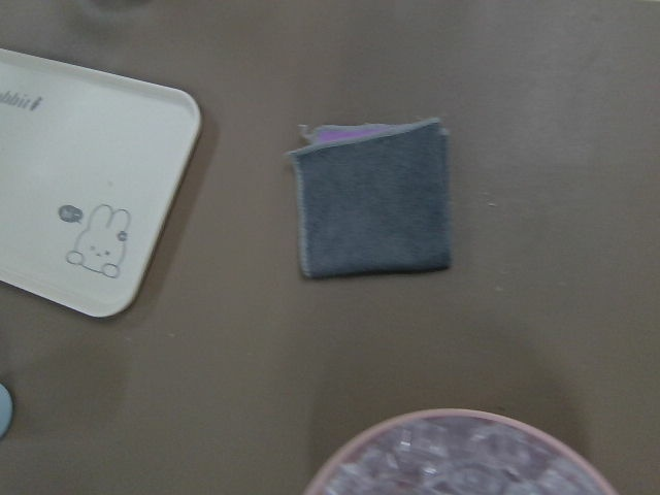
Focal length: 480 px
Q: Can you tell how far the spot at pixel <469, 341> is from the camera? Use a full sentence.
A: The spot at pixel <469, 341> lies at roughly 37.0 cm from the camera.
Q: How far does the spot at pixel <537, 90> lie from the point of view of this shot? Use a full sentence.
A: The spot at pixel <537, 90> sits 39.4 cm from the camera.
Q: What distance separates the spot at pixel <617, 81> from the camera? Use a full sentence.
A: Relative to the camera, the spot at pixel <617, 81> sits at a depth of 38.2 cm.
Q: what's the real distance the spot at pixel <469, 341> to the spot at pixel <537, 90>
Use a full sentence.
A: The distance of the spot at pixel <469, 341> from the spot at pixel <537, 90> is about 21.4 cm.
Q: Report the depth value at the spot at pixel <628, 84>. Use a full sentence.
A: The spot at pixel <628, 84> has a depth from the camera of 38.0 cm.
Q: Give me the depth of the spot at pixel <8, 215>. Use a full sentence.
A: Relative to the camera, the spot at pixel <8, 215> sits at a depth of 47.5 cm.
